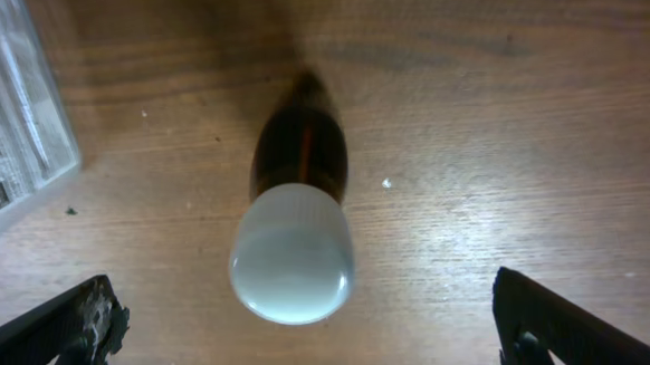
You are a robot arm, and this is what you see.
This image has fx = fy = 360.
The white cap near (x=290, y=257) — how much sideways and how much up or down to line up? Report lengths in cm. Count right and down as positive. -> (0.1, -1.8)
